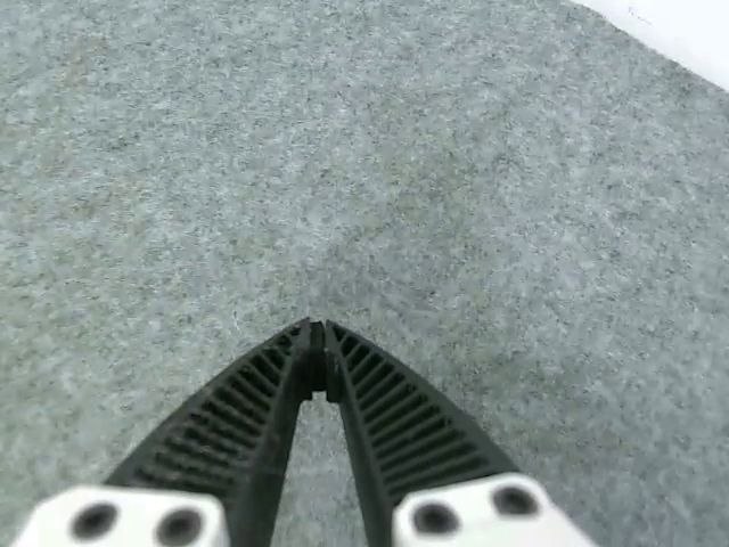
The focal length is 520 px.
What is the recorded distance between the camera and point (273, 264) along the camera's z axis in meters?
0.189

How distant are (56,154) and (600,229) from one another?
21.4 cm

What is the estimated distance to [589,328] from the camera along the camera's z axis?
0.583 feet

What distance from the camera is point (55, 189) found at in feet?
0.666

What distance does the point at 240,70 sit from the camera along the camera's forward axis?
22.2 centimetres

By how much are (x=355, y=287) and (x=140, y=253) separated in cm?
8.1

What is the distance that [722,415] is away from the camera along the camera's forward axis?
166mm

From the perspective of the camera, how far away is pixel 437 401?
0.332 ft

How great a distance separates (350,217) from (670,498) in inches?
5.43

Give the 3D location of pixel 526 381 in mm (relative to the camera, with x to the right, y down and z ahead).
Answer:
(56, 38, 172)

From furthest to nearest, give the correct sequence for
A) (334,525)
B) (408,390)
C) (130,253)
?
(130,253), (334,525), (408,390)

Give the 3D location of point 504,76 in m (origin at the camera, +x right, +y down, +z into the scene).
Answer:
(0.061, -0.079, 0.217)

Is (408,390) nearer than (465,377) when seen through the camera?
Yes

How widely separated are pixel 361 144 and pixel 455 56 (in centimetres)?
5.9

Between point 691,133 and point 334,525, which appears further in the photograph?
point 691,133

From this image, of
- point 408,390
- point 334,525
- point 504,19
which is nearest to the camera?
point 408,390

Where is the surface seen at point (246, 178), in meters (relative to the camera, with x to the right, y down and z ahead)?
(-0.044, -0.034, 0.202)

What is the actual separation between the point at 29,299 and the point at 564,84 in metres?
0.223

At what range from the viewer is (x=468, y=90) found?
0.215 meters

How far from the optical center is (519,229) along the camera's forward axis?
0.192 metres

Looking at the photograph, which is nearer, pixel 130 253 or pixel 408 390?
pixel 408 390

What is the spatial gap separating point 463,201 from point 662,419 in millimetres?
99

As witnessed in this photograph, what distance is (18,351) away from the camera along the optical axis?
0.588ft
